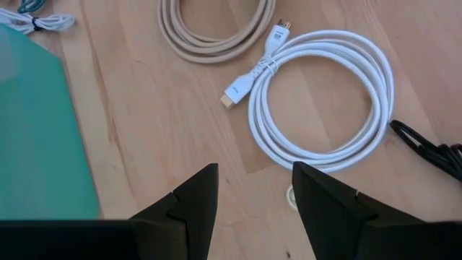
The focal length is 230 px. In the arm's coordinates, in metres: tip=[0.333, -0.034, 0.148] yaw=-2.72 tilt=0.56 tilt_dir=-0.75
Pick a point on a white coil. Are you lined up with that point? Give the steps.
White coil: at (321, 97)
Going straight down, the gripper lands at: (274, 168)
Gap right in the image ~ 0.052 m
Gap up in the image ~ 0.074 m
Image right, in the arm's axes = (cos(yaw), sin(yaw)) = (cos(-2.72), sin(-2.72)) = (-0.912, -0.409)
Image up, in the arm's axes = (-sin(yaw), cos(yaw)) = (0.409, -0.912)
Move = gap right * image right + gap up * image up = 0.052 * (-0.912, -0.409) + 0.074 * (0.409, -0.912) = (-0.017, -0.089) m
Target = tip + move = (0.333, -0.034) + (-0.017, -0.089) = (0.316, -0.123) m
Length of the move = sqrt((-0.017)**2 + (-0.089)**2) = 0.091 m
Lined up (within 0.02 m)? 0.091 >= 0.02, so no
